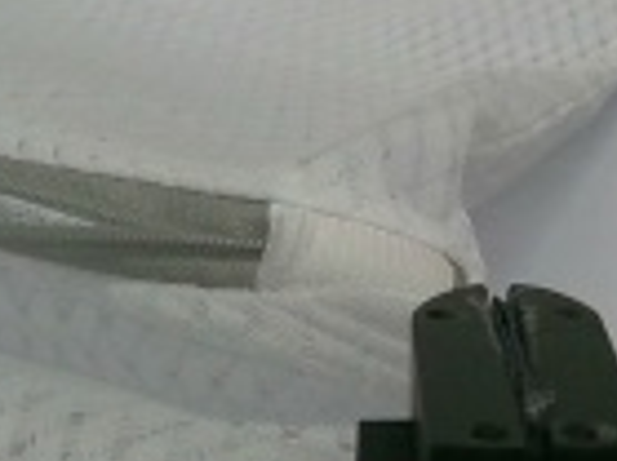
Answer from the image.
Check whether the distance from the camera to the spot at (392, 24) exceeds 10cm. yes
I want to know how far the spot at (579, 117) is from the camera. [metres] 0.231
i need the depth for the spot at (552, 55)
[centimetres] 25.1
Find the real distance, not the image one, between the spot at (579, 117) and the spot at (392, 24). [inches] 2.4
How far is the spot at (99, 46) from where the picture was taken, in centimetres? 26.1
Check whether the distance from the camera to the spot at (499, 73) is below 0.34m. yes
